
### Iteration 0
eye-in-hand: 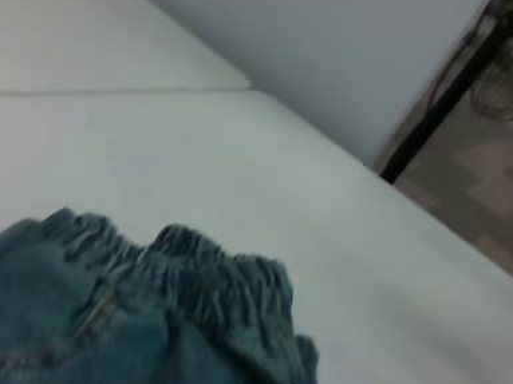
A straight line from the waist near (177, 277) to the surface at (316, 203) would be 29.7 centimeters long.

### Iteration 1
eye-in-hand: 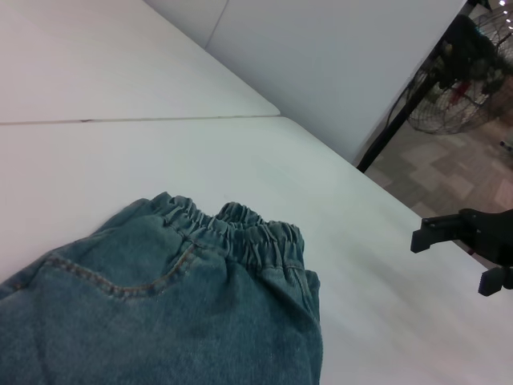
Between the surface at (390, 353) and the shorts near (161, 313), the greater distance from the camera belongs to the surface at (390, 353).
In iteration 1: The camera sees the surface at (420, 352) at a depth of 47.3 centimeters.
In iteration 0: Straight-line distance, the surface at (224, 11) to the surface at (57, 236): 60.4 centimeters.
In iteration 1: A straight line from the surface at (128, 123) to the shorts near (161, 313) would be 28.3 centimeters long.
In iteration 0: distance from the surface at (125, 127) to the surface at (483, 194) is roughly 318.6 centimeters
